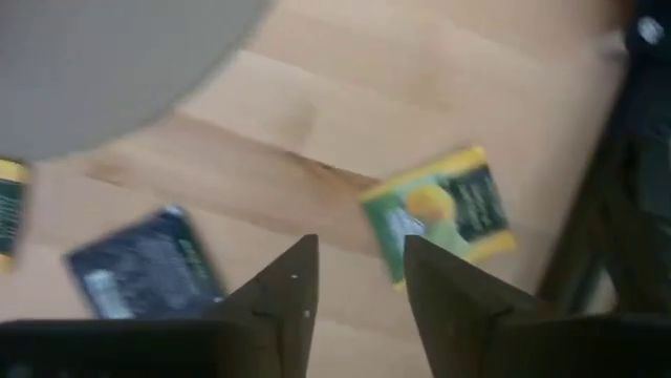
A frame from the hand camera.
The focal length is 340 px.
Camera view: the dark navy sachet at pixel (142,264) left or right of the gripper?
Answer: Should be left.
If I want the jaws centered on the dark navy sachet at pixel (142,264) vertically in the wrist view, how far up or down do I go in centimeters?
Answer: Just 5.1 cm down.
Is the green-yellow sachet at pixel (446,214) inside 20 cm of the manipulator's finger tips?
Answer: Yes.
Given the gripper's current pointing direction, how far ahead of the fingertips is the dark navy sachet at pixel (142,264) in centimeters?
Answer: 7.0 cm more.
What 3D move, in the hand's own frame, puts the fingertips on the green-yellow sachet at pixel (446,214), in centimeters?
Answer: Move 5.7 cm right, 2.9 cm down and 8.8 cm forward.
